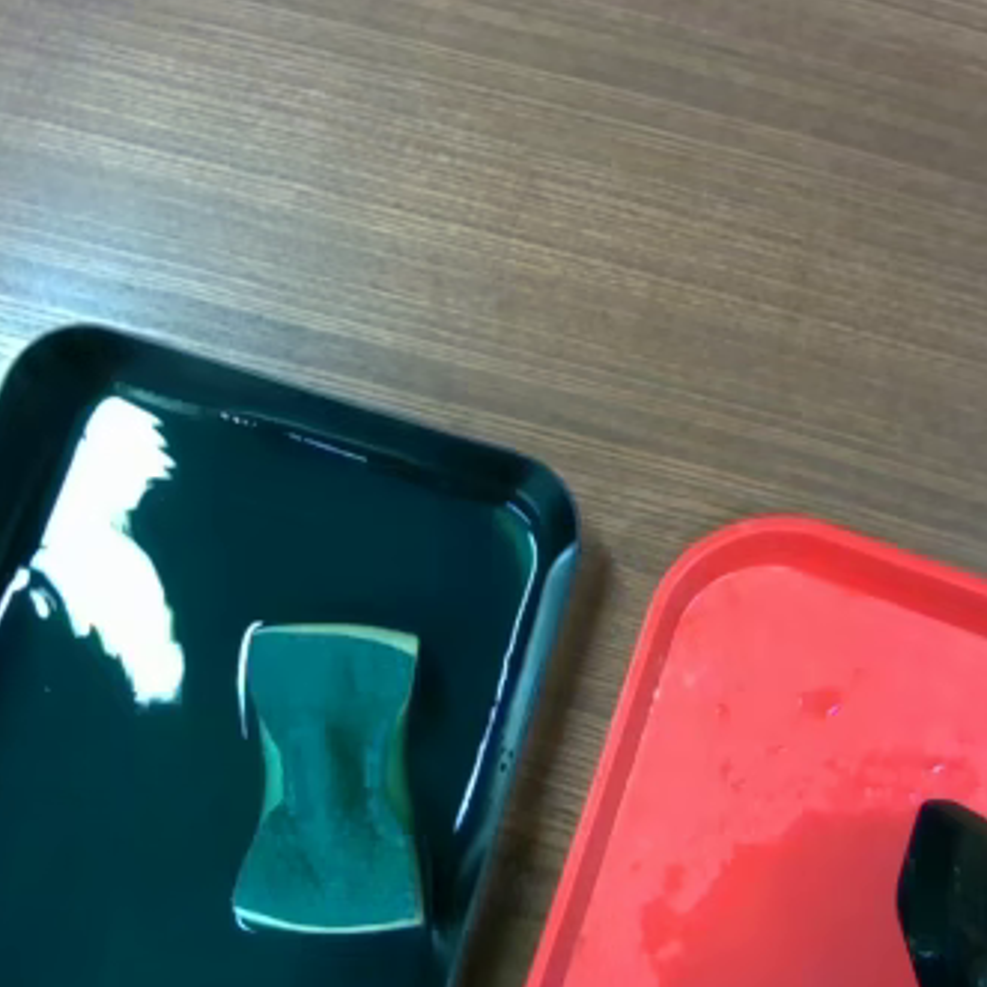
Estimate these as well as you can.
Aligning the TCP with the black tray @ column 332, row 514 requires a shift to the left.
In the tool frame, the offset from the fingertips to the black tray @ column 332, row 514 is 30 millimetres to the left, 73 millimetres down and 226 millimetres forward.
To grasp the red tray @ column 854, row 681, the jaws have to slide right.
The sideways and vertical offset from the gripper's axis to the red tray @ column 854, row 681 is 143 millimetres to the right and 118 millimetres down.
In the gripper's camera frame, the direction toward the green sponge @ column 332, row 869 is down.
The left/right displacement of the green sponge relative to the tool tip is 25 millimetres to the left.
